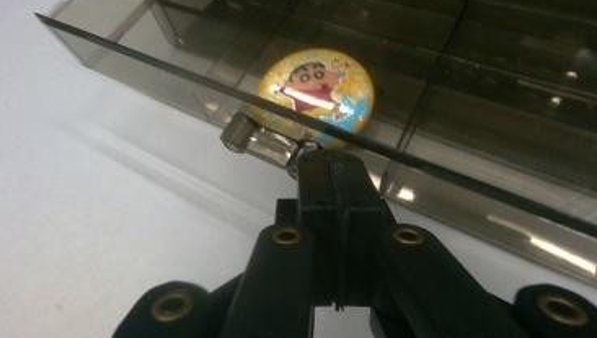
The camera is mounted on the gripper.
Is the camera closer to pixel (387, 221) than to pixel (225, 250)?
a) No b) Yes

b)

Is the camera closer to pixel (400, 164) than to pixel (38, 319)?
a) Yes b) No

a)

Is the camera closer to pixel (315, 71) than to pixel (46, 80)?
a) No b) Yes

b)

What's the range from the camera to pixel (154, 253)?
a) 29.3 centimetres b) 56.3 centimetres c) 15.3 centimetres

c)

